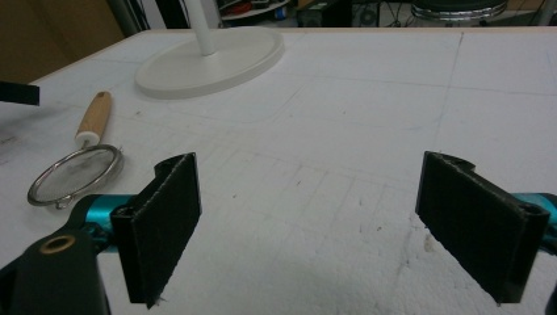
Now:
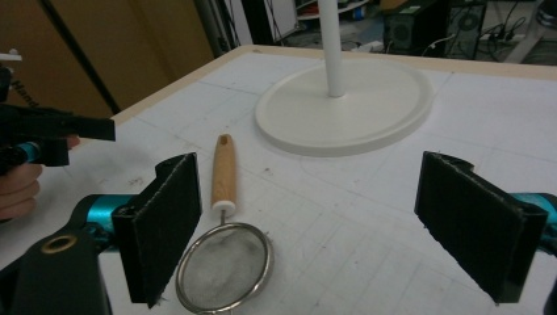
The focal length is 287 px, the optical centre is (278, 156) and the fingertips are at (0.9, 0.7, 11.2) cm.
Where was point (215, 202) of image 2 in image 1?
[79, 133]
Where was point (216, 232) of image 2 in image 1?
[75, 156]
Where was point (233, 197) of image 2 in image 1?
[97, 131]
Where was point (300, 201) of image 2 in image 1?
[158, 129]
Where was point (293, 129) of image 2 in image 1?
[165, 80]
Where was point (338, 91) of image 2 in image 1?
[208, 51]
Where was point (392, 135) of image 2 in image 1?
[244, 74]
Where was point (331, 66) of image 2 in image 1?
[200, 34]
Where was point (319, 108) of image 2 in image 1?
[193, 65]
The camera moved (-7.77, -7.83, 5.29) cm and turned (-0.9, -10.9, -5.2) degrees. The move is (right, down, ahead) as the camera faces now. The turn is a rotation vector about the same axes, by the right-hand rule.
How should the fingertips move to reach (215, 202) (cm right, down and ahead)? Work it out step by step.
Same point in image 1: (79, 133)
Lens distortion: small
Corrected for the turn = (79, 133) rotated by (0.9, 10.9, 5.2) degrees = (154, 117)
Shift in y = 117 - 202 = -85 px
Pixels from centre = 117 - 156 = -39 px
Depth = (focal length * move down - pixels from centre * move ahead) / shift = (287 * (-7.83) - (-39) * 5.29) / (-85) = (-2247.21 - (-206.31)) / (-85) = -2040.9 / (-85) = 24.0 cm
Right of the camera = (x - centre x) * depth / focal length = (215 - 278) * 24.0 / 287 = -5.3 cm
Down from the camera = (y - centre y) * depth / focal length = (202 - 156) * 24.0 / 287 = 3.8 cm
From the fingertips = (right, down, depth) - fingertips = (-5.3, 3.8, 24.0) - (0.9, 0.7, 11.2) = (-6.2, 3.1, 12.8) cm
Between the fingers? no
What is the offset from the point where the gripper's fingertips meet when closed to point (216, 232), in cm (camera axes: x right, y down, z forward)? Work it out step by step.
Same point in image 1: (75, 156)
Lens distortion: small
Corrected for the turn = (75, 156) rotated by (0.9, 10.9, 5.2) degrees = (149, 138)
Shift in y = 138 - 232 = -94 px
Pixels from centre = 138 - 156 = -18 px
Depth = (focal length * move down - pixels from centre * move ahead) / shift = (287 * (-7.83) - (-18) * 5.29) / (-94) = (-2247.21 - (-95.22)) / (-94) = -2151.99 / (-94) = 22.9 cm
Right of the camera = (x - centre x) * depth / focal length = (216 - 278) * 22.9 / 287 = -4.9 cm
Down from the camera = (y - centre y) * depth / focal length = (232 - 156) * 22.9 / 287 = 6.1 cm
From the fingertips = (right, down, depth) - fingertips = (-4.9, 6.1, 22.9) - (0.9, 0.7, 11.2) = (-5.8, 5.4, 11.7) cm
Between the fingers? no
